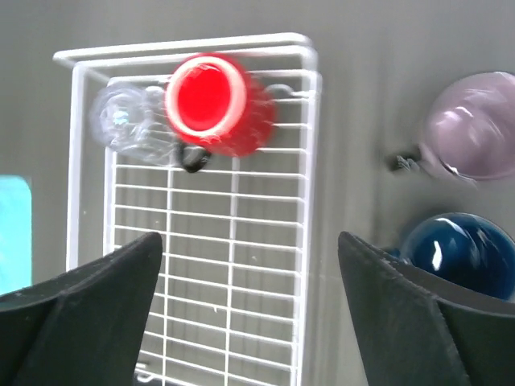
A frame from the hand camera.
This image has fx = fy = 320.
> If the robot visits the red mug @ (x=220, y=110) first and then the dark blue mug @ (x=462, y=248), which way does it travel between them, right or left?
[A] left [B] right
B
> Which way should the camera pan to push the dark blue mug @ (x=462, y=248) out of the frame as quickly as possible: right or left?
[A] left [B] right
A
> Which edge of the photo, right or left, is the mauve mug @ (x=467, y=138) nearer to?
[A] right [B] left
A
> Is the red mug @ (x=220, y=110)'s pixel column index in the image lower than the mauve mug @ (x=467, y=138)'s?
[A] no [B] yes
B
> Scrolling through this picture from its upper end, which of the dark blue mug @ (x=462, y=248) or the mauve mug @ (x=467, y=138) do you come across first?
[A] the mauve mug [B] the dark blue mug
A
